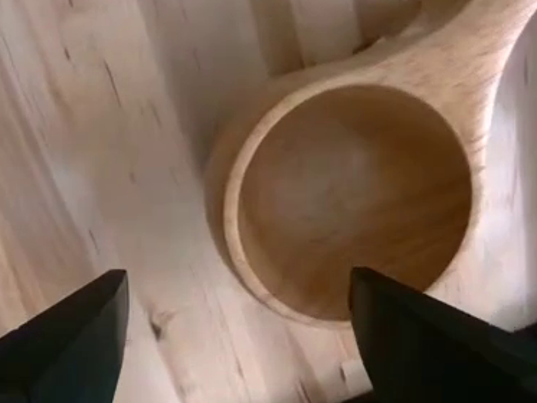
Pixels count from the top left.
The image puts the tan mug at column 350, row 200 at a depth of 20.5 cm.
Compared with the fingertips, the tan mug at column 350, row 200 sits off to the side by 5.5 cm to the right.
